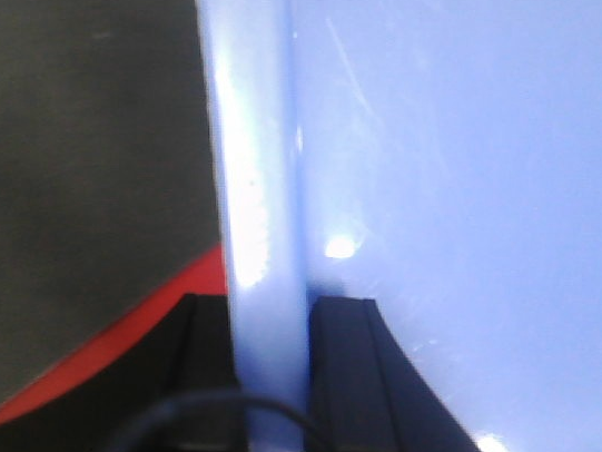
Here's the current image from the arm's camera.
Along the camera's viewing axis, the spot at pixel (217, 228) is fourteen inches out.
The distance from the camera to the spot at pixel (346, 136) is five inches.
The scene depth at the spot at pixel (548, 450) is six inches.
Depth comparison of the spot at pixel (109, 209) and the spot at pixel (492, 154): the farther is the spot at pixel (109, 209).
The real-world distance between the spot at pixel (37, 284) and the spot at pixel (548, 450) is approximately eleven inches.
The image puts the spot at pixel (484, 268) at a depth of six inches.
